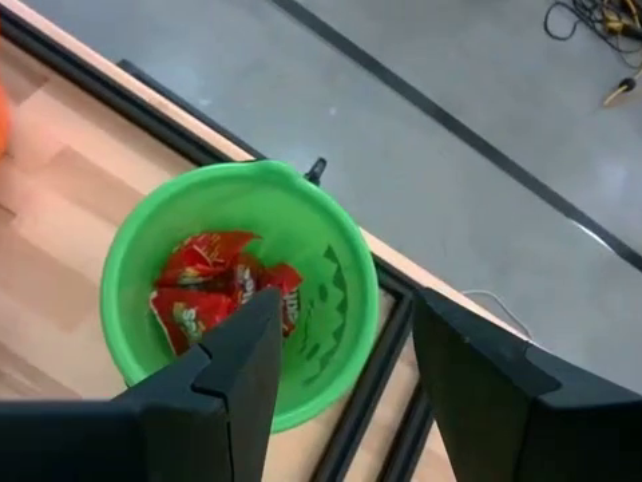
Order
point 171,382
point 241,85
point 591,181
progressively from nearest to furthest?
point 171,382, point 241,85, point 591,181

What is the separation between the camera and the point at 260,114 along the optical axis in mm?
1438

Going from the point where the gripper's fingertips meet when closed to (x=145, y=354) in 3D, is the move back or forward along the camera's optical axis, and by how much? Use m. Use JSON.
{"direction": "forward", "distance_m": 0.157}

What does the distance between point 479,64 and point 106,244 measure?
6.007 ft

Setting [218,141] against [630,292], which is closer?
[218,141]

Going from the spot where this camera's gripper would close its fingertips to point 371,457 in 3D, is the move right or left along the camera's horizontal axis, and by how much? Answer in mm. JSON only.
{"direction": "right", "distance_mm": 35}

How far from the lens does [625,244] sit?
1.746 m

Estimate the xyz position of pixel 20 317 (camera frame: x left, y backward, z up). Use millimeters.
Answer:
(238, -342, -61)

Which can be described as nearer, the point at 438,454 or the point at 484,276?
the point at 438,454

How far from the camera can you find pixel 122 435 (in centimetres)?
3.6

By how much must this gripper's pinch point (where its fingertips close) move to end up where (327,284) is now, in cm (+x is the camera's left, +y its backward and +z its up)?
(0.5, -22.9, -1.6)

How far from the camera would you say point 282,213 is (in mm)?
324

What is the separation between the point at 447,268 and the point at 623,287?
771 mm

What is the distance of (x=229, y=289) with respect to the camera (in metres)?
0.330

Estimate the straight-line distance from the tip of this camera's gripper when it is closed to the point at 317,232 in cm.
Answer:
21.5

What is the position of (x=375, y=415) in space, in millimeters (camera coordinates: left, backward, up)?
(-49, -401, -159)

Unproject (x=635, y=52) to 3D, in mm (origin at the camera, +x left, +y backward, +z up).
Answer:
(-1569, -2160, 936)

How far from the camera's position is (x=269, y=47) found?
1.535 meters

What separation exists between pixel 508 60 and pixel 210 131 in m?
1.843

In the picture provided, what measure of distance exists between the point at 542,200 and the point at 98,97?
65.67 inches

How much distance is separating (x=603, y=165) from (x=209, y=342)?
7.158ft

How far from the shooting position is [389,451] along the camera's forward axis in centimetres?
39.3

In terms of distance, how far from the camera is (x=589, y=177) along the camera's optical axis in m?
1.805

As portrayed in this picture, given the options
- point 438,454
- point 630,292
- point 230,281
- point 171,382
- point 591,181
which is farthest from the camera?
point 591,181

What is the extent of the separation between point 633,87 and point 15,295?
2524 mm

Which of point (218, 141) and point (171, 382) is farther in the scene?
point (218, 141)

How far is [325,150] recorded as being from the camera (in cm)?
146.9
